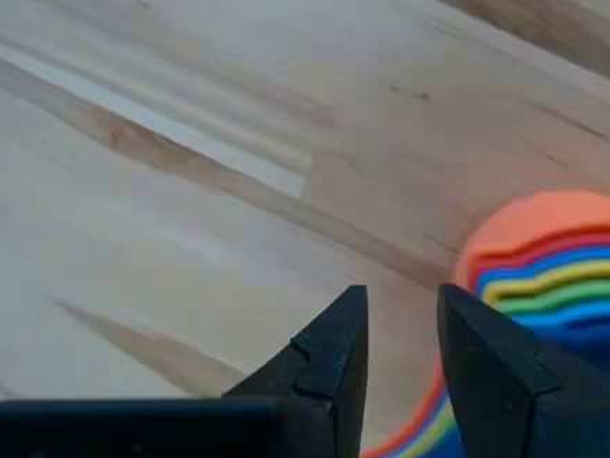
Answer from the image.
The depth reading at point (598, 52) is 0.138 metres.
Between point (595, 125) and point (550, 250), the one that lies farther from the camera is point (595, 125).
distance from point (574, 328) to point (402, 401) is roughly 0.121 metres
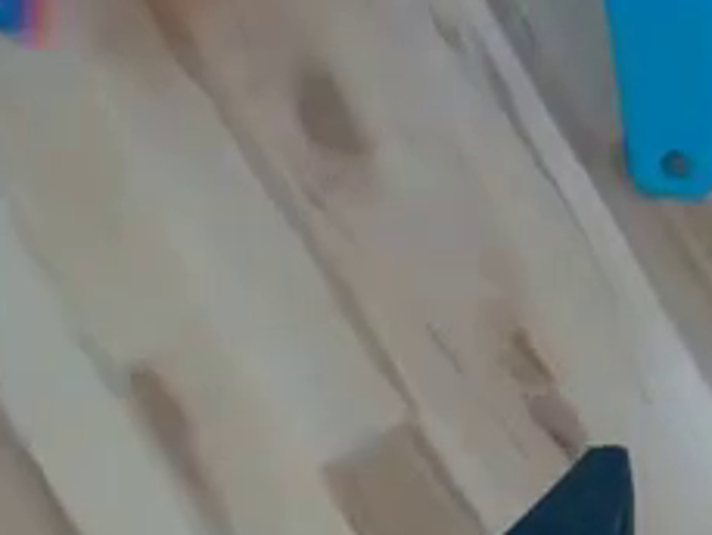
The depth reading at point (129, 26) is 0.370 metres.
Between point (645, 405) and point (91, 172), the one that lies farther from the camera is point (91, 172).
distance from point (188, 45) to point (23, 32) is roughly 0.053 metres
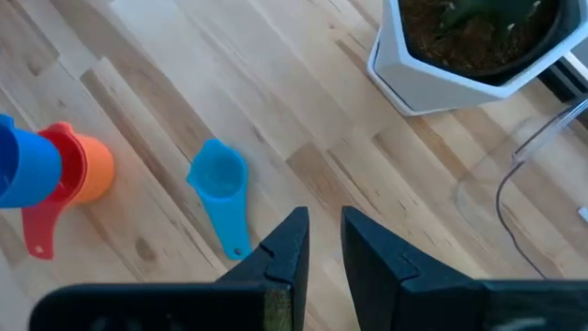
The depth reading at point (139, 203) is 0.367 metres.
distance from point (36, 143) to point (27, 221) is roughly 0.106 metres
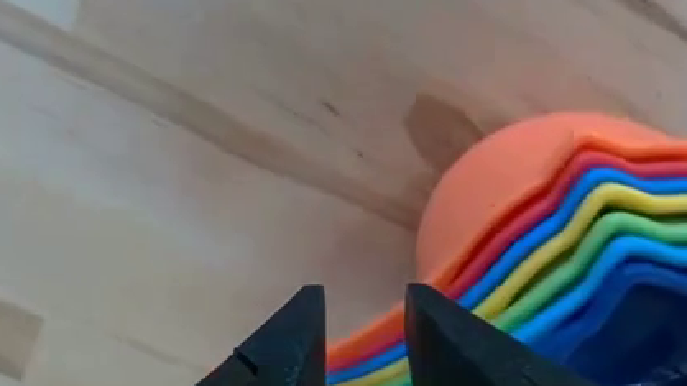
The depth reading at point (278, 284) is 0.173 metres.
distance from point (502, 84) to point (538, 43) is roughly 0.014 metres
